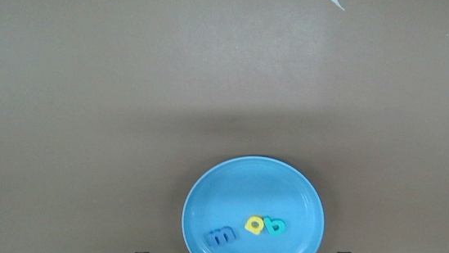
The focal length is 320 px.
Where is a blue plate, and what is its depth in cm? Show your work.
Pixel: (253, 214)
Opposite edges: (182, 222), (323, 222)
Size in pixels = 323 − 182 = 141 px
Real size ≈ 19.7 cm
Distance = focal length × real size / size in pixels = 320 × 19.7 / 141 = 44.7 cm
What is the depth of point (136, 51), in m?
0.419
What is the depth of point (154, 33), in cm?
41.5
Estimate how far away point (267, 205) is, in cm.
45.8
